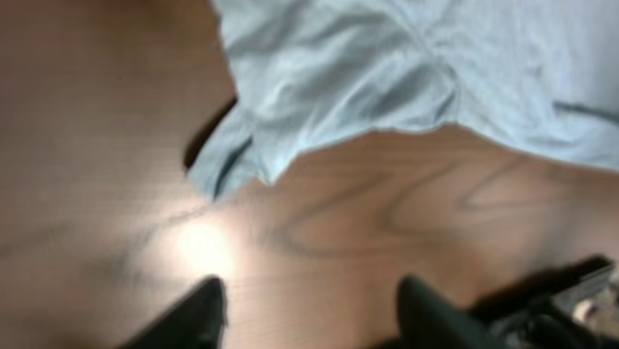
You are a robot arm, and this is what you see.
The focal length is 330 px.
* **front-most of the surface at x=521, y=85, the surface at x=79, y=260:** the surface at x=79, y=260
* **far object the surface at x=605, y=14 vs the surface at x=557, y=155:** the surface at x=557, y=155
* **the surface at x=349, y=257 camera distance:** 292 mm
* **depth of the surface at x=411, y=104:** 259 mm
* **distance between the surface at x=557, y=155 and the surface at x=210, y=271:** 389 mm
